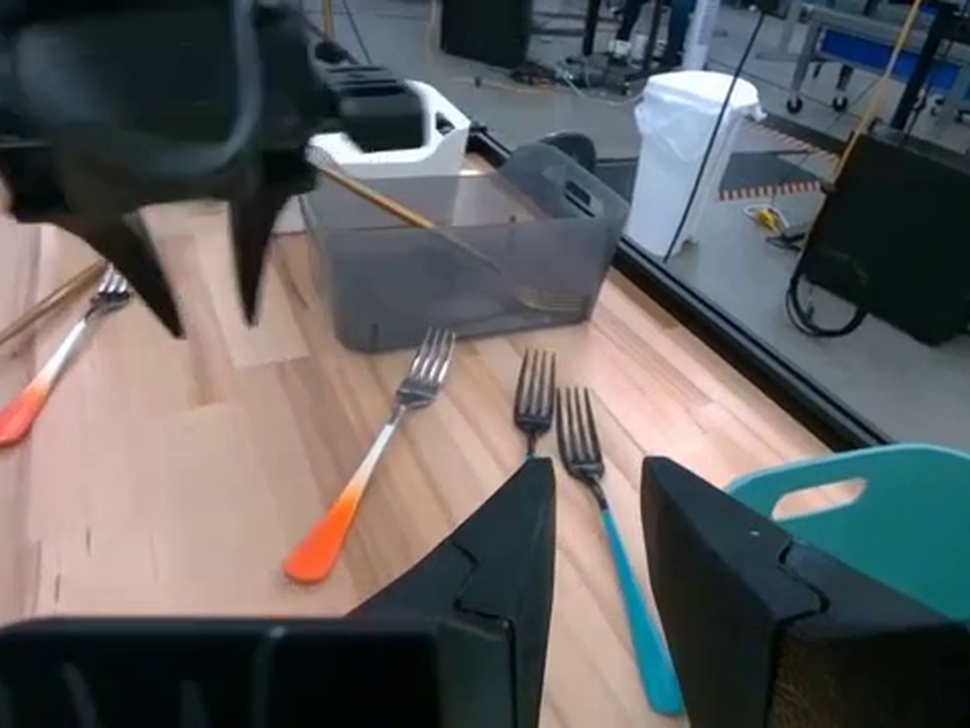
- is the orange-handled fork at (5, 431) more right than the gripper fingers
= Nope.
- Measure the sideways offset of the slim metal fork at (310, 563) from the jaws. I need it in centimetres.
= left: 10.9
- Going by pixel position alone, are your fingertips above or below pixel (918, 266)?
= Below.
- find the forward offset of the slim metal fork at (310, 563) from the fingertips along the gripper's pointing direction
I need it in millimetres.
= 129
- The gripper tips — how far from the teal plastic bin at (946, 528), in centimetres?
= 23.1
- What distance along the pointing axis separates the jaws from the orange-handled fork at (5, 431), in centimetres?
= 17.6
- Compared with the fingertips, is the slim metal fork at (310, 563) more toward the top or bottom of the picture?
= Bottom.
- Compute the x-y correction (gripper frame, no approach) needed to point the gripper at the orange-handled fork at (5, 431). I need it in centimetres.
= left: 26.3 / down: 7.8
